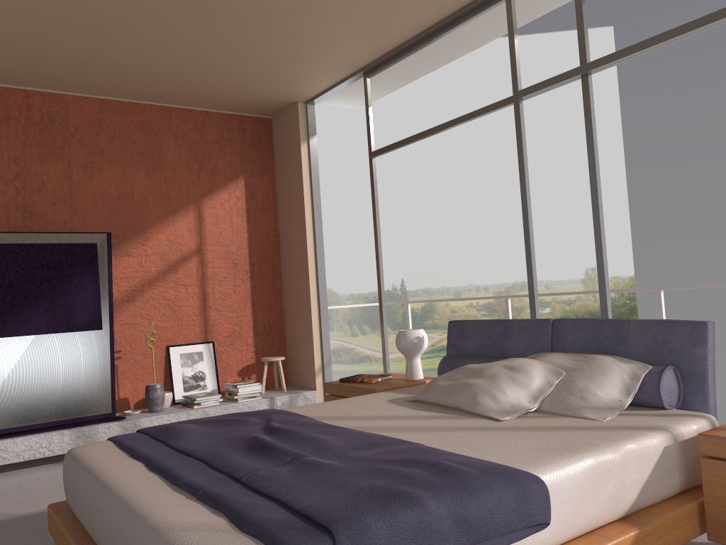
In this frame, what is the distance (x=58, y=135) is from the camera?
18.2ft

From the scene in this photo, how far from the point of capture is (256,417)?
10.0 ft

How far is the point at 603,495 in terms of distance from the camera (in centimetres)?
211

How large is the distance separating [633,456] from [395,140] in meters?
21.8

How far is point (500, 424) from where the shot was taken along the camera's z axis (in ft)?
8.70

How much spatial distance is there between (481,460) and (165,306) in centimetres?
452

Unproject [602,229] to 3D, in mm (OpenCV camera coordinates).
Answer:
(1403, -252, 3687)

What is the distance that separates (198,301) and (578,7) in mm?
4214

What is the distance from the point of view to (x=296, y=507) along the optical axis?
1.69 meters

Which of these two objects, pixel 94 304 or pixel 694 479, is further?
pixel 94 304

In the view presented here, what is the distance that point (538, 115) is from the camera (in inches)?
900

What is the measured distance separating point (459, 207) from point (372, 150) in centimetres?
1782

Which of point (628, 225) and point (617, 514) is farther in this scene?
point (628, 225)

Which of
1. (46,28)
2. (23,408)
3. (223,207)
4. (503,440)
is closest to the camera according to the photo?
(503,440)

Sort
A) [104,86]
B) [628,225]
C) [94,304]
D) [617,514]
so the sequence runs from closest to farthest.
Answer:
[617,514] < [94,304] < [104,86] < [628,225]

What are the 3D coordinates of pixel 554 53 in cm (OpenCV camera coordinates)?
(698, -796, 2289)

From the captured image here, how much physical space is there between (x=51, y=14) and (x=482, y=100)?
20.5m

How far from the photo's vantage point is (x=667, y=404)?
2.72 metres

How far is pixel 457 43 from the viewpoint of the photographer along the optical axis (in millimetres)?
5133

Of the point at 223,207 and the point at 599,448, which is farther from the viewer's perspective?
the point at 223,207

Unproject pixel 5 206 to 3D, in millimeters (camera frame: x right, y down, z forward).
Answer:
(-3006, -557, 5284)

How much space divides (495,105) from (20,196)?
400cm

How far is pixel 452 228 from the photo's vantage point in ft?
75.4
